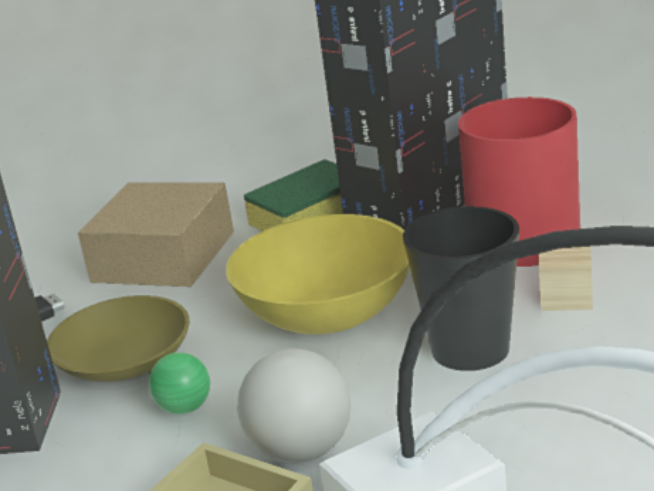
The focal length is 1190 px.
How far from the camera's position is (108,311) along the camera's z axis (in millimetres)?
865

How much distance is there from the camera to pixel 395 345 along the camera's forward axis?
808mm

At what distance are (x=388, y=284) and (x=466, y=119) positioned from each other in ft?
0.534

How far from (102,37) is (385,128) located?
2.657ft

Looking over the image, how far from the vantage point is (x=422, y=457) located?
2.092 ft

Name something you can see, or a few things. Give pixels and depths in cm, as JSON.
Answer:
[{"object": "mug", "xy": [525, 165], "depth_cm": 84.5}, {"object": "cube", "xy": [566, 280], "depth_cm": 81.1}, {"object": "sponge", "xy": [295, 196], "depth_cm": 97.1}]

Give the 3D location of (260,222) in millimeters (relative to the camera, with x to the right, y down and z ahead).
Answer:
(-55, -19, 982)

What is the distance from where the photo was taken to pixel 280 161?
111.9 cm

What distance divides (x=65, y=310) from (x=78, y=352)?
8.2cm

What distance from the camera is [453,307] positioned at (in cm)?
74.3

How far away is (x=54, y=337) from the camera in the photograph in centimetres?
83.1

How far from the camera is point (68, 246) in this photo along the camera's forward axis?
1.014 meters

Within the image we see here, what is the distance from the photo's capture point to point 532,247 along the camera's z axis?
1.600 feet

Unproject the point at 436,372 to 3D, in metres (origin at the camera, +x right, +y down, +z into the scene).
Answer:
(0.070, 0.082, 0.773)
